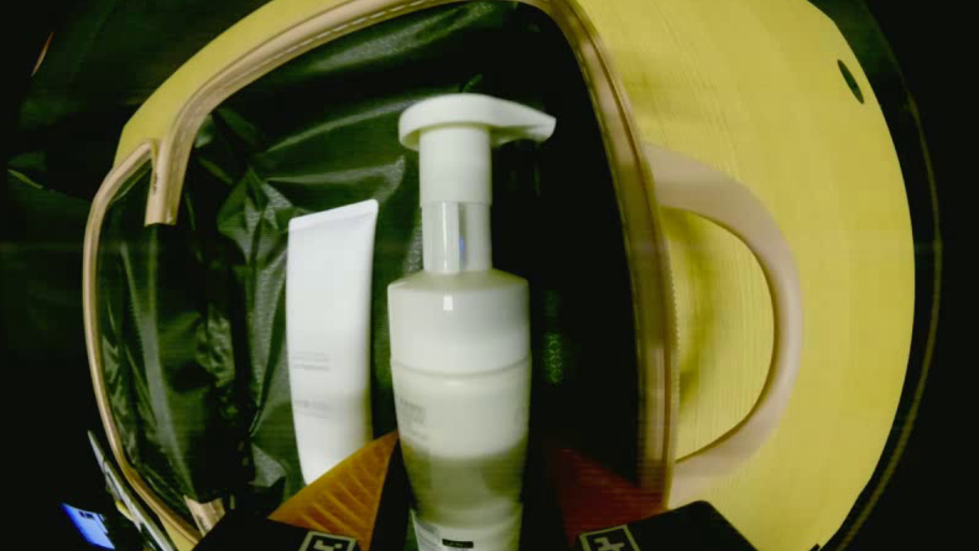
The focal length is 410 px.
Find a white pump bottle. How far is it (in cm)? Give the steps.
Location: (459, 305)
Edges: (390, 329), (528, 341)
Apparent size = √((528 - 390)² + (341 - 329)²) = 139 px
Real size ≈ 3.4 cm
Distance = focal length · real size / apparent size = 410 · 3.4 / 139 = 10.0 cm
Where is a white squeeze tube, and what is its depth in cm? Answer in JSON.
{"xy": [333, 233], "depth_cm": 20.7}
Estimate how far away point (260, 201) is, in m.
0.228
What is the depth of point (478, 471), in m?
0.099
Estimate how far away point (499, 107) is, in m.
0.094
